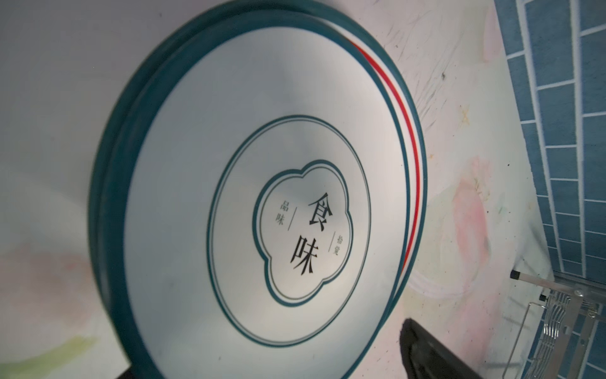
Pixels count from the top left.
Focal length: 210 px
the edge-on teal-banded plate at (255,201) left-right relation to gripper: left
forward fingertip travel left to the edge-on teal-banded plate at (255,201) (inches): 1.7
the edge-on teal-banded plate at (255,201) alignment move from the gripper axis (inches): 0.9 to the left; 1.4 up
